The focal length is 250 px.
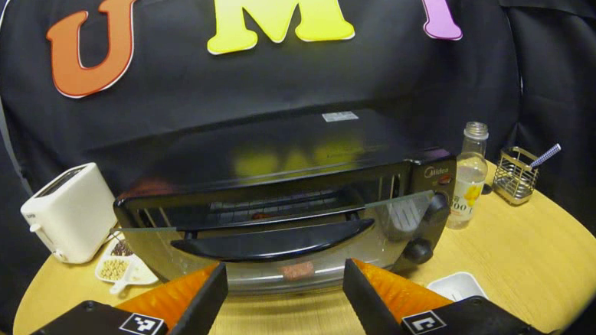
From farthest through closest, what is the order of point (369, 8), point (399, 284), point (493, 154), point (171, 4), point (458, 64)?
point (493, 154)
point (458, 64)
point (369, 8)
point (171, 4)
point (399, 284)

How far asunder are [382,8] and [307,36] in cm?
21.0

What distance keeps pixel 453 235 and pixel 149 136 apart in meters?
0.602

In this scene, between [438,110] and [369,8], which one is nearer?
[369,8]

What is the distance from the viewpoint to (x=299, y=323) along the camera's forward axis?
22.5cm

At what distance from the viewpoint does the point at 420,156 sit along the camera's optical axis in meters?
0.187

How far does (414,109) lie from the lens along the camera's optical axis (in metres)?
0.526

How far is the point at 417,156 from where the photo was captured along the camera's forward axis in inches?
7.38

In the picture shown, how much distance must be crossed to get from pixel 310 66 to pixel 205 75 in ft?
0.688

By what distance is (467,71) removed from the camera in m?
0.509

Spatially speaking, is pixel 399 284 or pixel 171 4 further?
pixel 171 4

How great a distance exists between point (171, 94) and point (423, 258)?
0.520 meters

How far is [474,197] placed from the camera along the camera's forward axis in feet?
0.942

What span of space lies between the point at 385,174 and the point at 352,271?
0.091 meters

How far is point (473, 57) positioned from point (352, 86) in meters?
0.407

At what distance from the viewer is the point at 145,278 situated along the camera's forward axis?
0.270 metres

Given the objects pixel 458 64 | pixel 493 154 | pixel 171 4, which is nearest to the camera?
pixel 171 4

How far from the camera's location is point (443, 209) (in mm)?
200

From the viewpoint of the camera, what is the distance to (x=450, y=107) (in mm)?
541

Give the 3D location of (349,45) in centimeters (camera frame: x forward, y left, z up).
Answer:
(44.8, -11.2, 29.1)

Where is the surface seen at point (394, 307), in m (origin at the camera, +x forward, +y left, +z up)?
(0.086, -0.044, -0.071)

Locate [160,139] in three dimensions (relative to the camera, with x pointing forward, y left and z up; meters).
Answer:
(0.450, 0.286, 0.066)

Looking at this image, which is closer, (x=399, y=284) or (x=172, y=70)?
(x=399, y=284)
